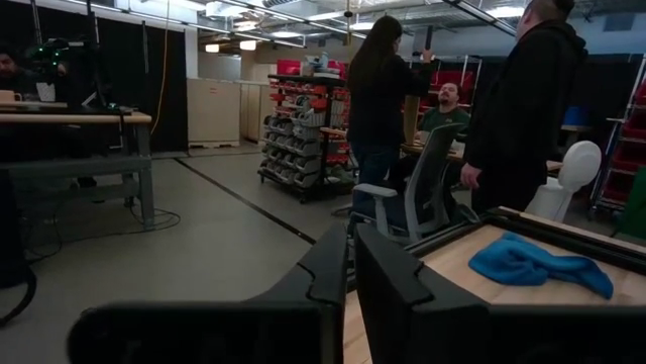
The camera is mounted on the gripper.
- Does the surface at (241,289) fall at a range of less than 1 m from the camera?
- No
- The surface at (256,284) vs the surface at (218,24): is the first one farther from the camera?
- No
- Okay, the surface at (516,64) versus the surface at (244,231): which one's closer to the camera?
- The surface at (516,64)
- What distance is there between the surface at (256,284) and the surface at (218,24), in meters?
- Roughly 4.93 m
- nearer the camera? the surface at (125,260) or the surface at (196,190)
- The surface at (125,260)
